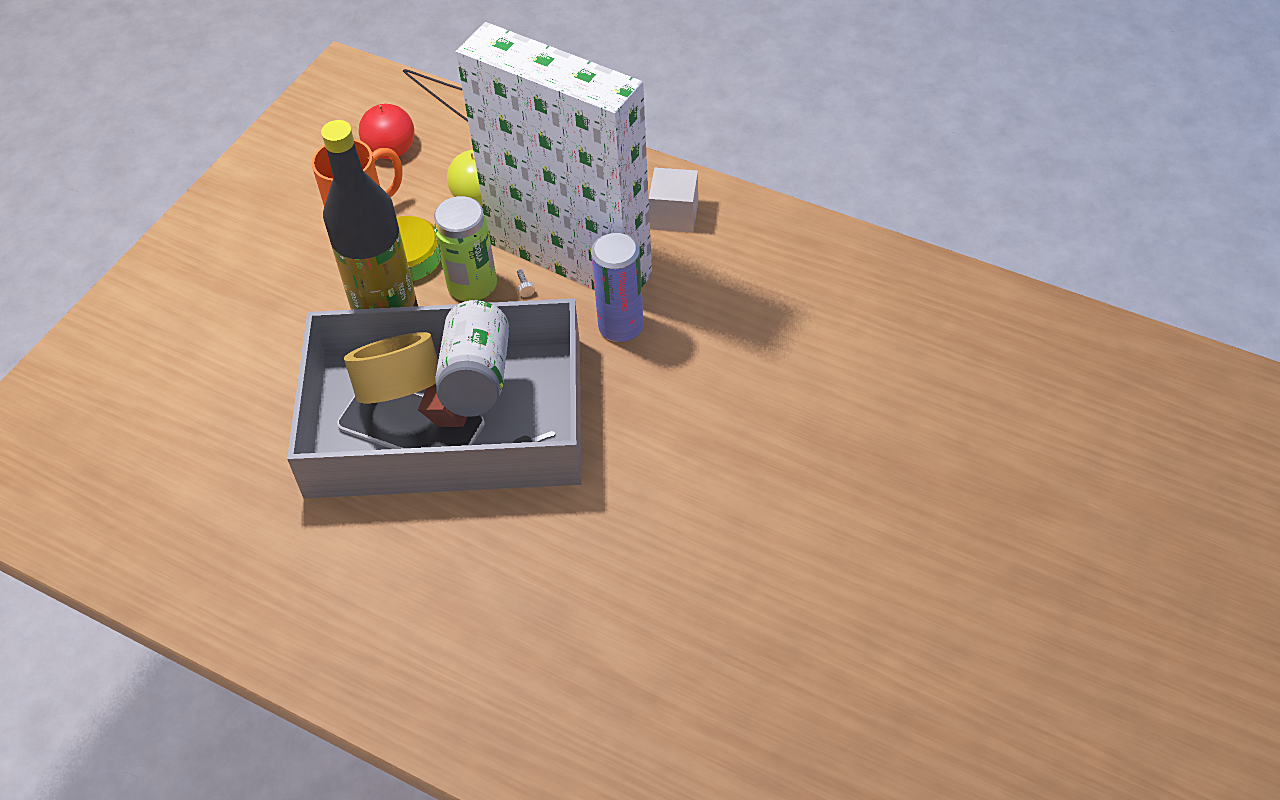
How far away does the bottle at (363, 229) sit from the point where this was shot in m? A rough figure will do. Leave out the unit.
1.5
What's the depth of the jar at (472, 358) in this frame in m? A rough figure will do. Leave out the unit.
1.5
what depth is the box at (555, 151) at
(in m) A rough figure will do. Leave out the unit.
1.6
What distance separates the bottle at (363, 229) from the box at (555, 151) in m? A rough figure will do. Leave out the unit.
0.2
The surface at (381, 418) is how far from the camera in m? A rough figure will do. Leave out the unit.
1.6
